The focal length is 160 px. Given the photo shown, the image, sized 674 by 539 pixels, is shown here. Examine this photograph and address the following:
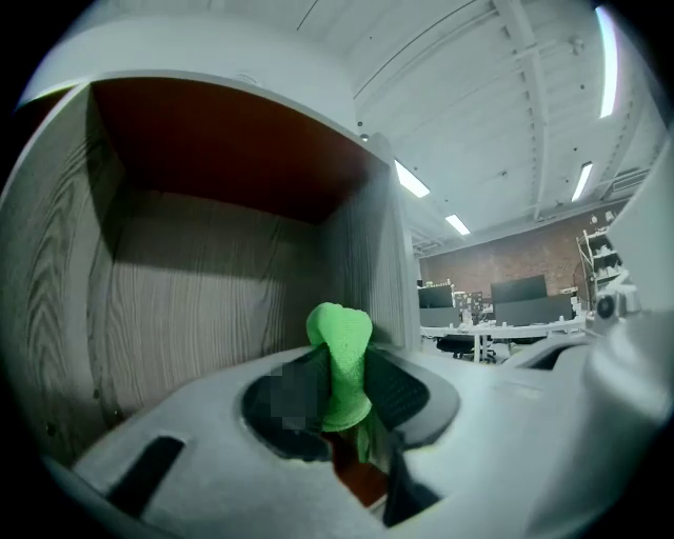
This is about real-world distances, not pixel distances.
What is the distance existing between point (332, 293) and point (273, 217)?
122 millimetres

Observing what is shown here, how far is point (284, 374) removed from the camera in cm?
6.2

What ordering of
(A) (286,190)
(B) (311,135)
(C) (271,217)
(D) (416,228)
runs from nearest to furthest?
(B) (311,135) < (A) (286,190) < (C) (271,217) < (D) (416,228)

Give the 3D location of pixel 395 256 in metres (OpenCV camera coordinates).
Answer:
(0.040, -0.008, 0.112)

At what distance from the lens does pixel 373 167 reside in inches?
4.81

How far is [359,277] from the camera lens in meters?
0.140

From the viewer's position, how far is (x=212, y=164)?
10.1 cm

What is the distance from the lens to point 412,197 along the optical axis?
99.30 inches

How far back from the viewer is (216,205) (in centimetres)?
15.0

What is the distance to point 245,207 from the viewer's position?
0.170 m

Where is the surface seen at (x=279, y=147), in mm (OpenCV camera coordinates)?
(-46, -91, 99)

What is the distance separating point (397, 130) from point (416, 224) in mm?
2449

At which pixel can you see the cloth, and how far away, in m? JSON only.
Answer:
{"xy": [339, 328], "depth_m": 0.096}

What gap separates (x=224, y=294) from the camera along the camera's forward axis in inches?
5.62

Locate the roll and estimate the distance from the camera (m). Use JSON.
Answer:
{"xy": [339, 384], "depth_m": 0.093}

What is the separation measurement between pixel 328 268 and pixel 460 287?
198.99 inches

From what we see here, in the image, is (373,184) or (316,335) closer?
(316,335)

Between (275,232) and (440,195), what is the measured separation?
3.137m

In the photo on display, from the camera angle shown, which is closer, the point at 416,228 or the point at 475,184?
the point at 475,184
